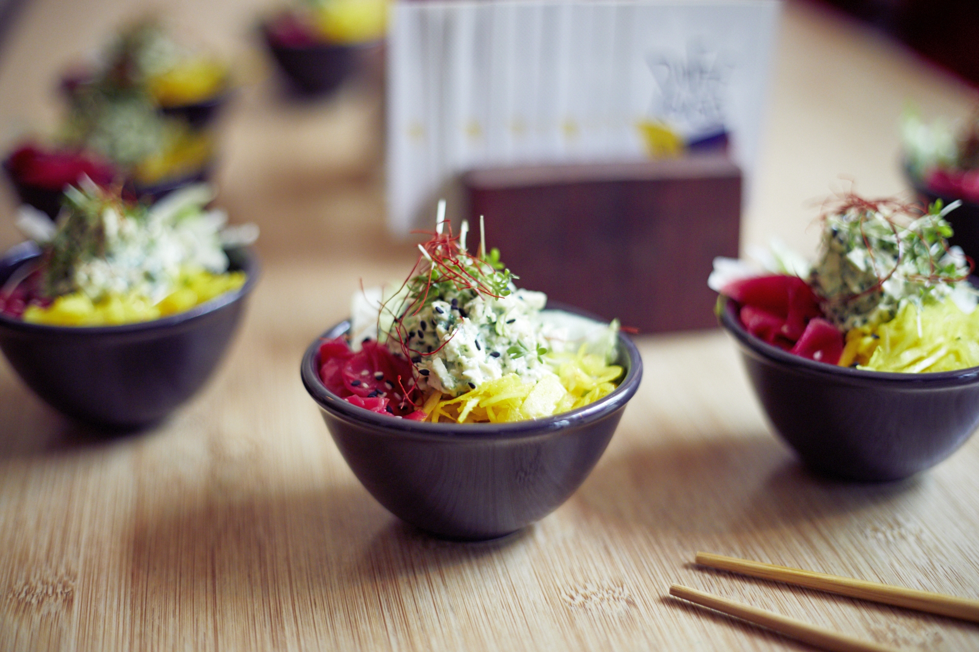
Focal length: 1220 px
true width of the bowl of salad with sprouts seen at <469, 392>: 111 mm
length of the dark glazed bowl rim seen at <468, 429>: 105 mm
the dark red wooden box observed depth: 606 mm
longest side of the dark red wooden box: 133 mm
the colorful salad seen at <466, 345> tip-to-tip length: 103 mm
